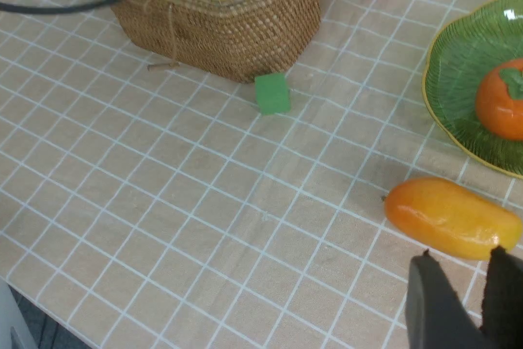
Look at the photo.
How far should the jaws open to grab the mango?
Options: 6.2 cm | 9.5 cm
6.2 cm

